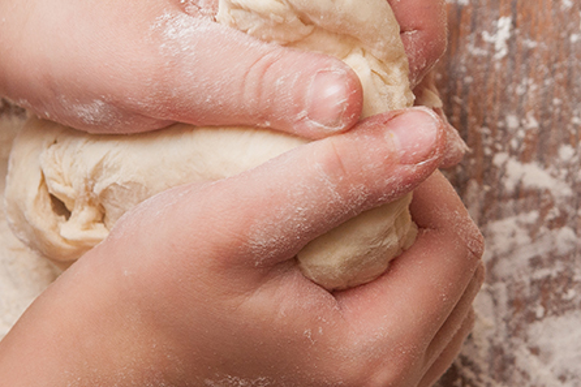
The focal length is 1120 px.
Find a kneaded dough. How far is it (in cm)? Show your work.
Pixel: (170, 157)
Opposite edges: (17, 231), (400, 39)
Apparent span = √((400 - 17)² + (231 - 39)²) = 428 px
Actual span ≈ 12.0 cm
Depth = focal length · actual span / apparent span = 1120 · 12.0 / 428 = 31.4 cm
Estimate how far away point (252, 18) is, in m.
0.305
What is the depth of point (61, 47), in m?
0.324
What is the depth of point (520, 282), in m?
0.397
